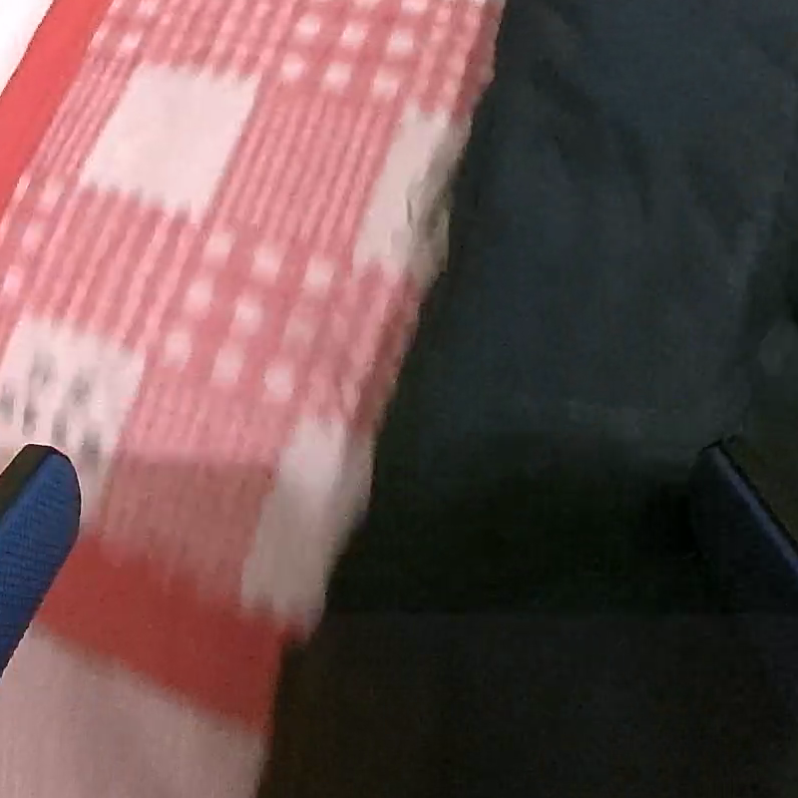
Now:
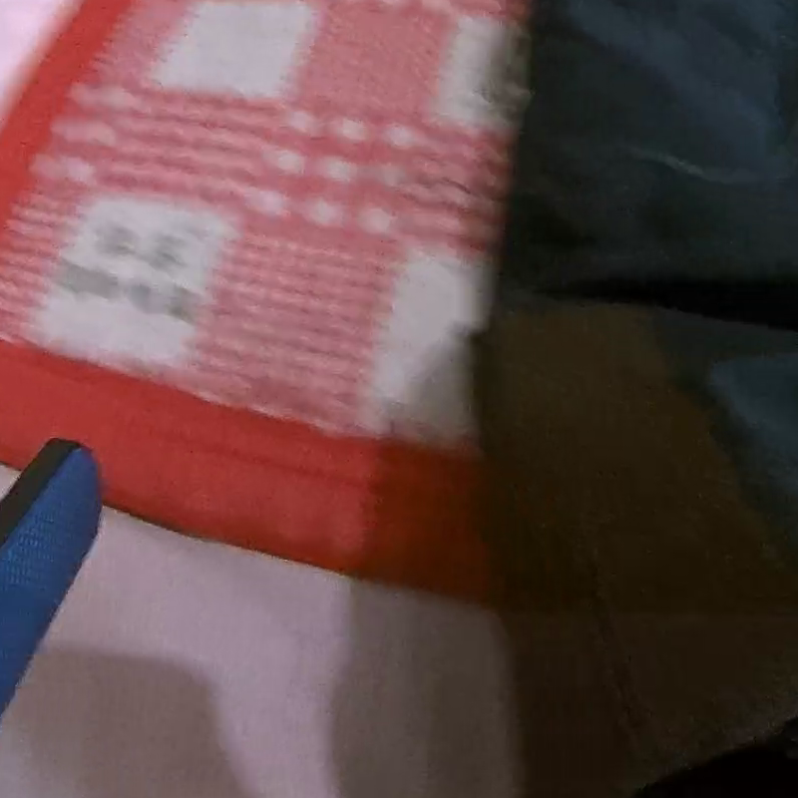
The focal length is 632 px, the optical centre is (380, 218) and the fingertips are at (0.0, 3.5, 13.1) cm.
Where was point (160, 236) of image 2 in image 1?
[74, 371]
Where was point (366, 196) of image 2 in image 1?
[268, 351]
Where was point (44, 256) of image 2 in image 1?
out of view
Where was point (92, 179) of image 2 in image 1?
[20, 292]
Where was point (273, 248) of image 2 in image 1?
[172, 403]
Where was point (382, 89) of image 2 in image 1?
[307, 209]
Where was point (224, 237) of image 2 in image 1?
[130, 382]
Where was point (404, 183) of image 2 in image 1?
[310, 337]
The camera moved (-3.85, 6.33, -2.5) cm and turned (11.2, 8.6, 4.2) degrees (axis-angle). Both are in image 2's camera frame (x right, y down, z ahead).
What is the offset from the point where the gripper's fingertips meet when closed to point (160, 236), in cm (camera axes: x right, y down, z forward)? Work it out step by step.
In image 1: (74, 371)
Lens distortion: noticeable, but triangulation still works here
With the camera's turn undone = (74, 371) rotated by (-11.2, -8.6, -4.2) degrees = (-65, 563)
Parallax in y = 563 − 236 = 327 px
Pixels from centre = 563 − 218 = 345 px
Depth = (focal length × move down − pixels from centre × move ahead) ÷ parallax = (632 × 6.33 − 345 × (-2.5)) ÷ 327 = (4000.56 − (-862.5)) ÷ 327 = 4863.06 ÷ 327 = 14.9 cm
Right of the camera ≈ -5.4 cm
Down from the camera ≈ 0.5 cm
From the fingertips = (right, down, depth) − fingertips = (-5.4, 0.5, 14.9) − (0.0, 3.5, 13.1) = (-5.4, -3.0, 1.8) cm
Between the fingers? no
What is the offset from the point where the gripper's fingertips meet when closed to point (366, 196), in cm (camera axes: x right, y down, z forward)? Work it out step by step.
In image 1: (268, 351)
Lens distortion: small
With the camera's turn undone = (268, 351) rotated by (-11.2, -8.6, -4.2) degrees = (172, 509)
Parallax in y = 509 − 196 = 313 px
Pixels from centre = 509 − 218 = 291 px
Depth = (focal length × move down − pixels from centre × move ahead) ÷ parallax = (632 × 6.33 − 291 × (-2.5)) ÷ 313 = (4000.56 − (-727.5)) ÷ 313 = 4728.06 ÷ 313 = 15.1 cm
Right of the camera = (x − centre x) × depth ÷ focal length = (366 − 380) × 15.1 ÷ 632 = -0.3 cm
Down from the camera = (y − centre y) × depth ÷ focal length = (196 − 218) × 15.1 ÷ 632 = -0.5 cm
From the fingertips = (right, down, depth) − fingertips = (-0.3, -0.5, 15.1) − (0.0, 3.5, 13.1) = (-0.3, -4.0, 2.0) cm
Between the fingers? no
